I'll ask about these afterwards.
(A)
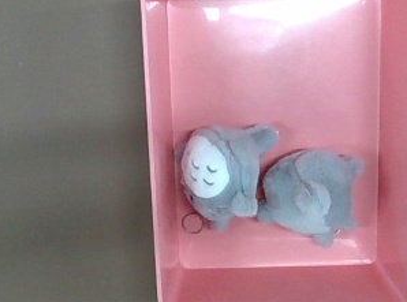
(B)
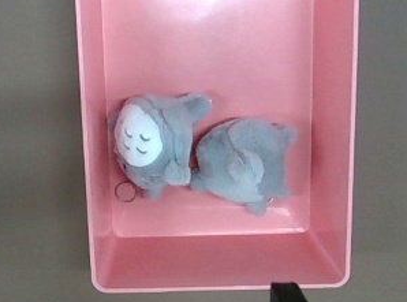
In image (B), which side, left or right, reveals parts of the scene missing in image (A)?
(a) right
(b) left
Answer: a
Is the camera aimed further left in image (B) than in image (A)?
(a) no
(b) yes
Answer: a
